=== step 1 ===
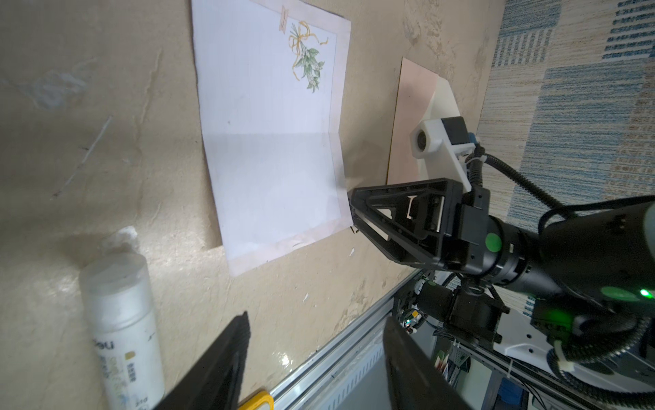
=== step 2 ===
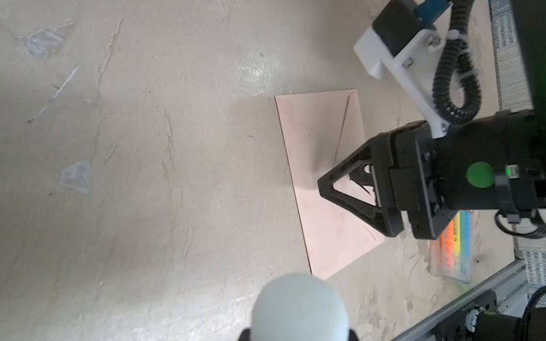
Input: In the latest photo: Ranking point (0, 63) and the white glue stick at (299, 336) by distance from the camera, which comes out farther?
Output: It's point (0, 63).
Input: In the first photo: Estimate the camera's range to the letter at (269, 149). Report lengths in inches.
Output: Roughly 6.7 inches.
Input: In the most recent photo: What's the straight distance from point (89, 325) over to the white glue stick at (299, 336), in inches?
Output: Close to 6.3 inches.
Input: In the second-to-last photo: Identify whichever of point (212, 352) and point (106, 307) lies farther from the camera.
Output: point (106, 307)
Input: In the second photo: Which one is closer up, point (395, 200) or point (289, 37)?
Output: It's point (395, 200).
